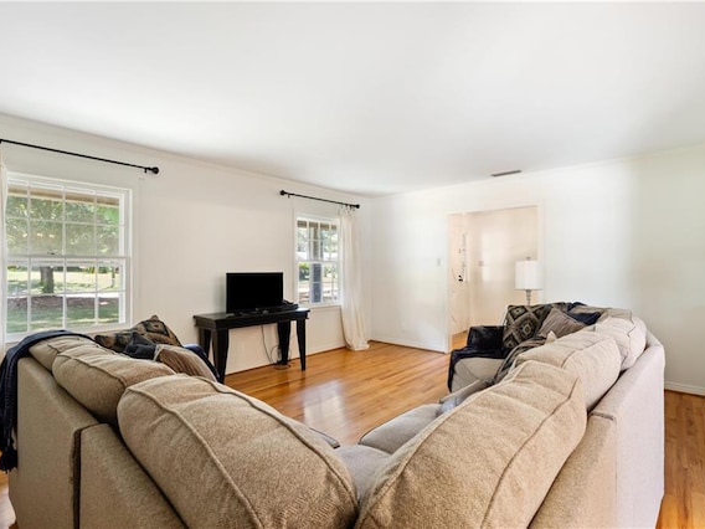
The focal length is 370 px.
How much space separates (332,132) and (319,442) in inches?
114

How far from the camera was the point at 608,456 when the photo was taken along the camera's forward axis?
0.86 metres

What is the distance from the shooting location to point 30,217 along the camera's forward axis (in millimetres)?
3107

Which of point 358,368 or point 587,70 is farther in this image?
point 358,368

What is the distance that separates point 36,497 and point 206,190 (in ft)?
10.8

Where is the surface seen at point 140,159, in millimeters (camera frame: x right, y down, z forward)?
(-2071, -1026, 3677)

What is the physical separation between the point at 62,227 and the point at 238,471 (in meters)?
3.62

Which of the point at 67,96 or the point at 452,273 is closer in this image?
the point at 67,96

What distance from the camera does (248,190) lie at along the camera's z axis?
455 centimetres

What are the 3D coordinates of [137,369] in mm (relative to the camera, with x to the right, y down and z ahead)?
(-647, 315, 1129)

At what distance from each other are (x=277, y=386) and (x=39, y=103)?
3.02 meters

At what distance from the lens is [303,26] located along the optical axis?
1821 millimetres

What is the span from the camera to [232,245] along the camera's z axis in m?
4.40

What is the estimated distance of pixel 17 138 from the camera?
2988 millimetres

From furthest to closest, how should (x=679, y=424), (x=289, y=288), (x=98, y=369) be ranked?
(x=289, y=288) → (x=679, y=424) → (x=98, y=369)

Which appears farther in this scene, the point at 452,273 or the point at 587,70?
the point at 452,273

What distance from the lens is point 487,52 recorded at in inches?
79.7

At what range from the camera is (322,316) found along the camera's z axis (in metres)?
5.39

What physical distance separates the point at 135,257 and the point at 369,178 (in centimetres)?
279

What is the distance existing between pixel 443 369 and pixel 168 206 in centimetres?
356

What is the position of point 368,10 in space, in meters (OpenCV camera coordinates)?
(0.07, -1.15, 1.70)

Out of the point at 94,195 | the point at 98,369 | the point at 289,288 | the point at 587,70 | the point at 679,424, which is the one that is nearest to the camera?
the point at 98,369

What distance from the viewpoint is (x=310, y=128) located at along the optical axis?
10.2ft
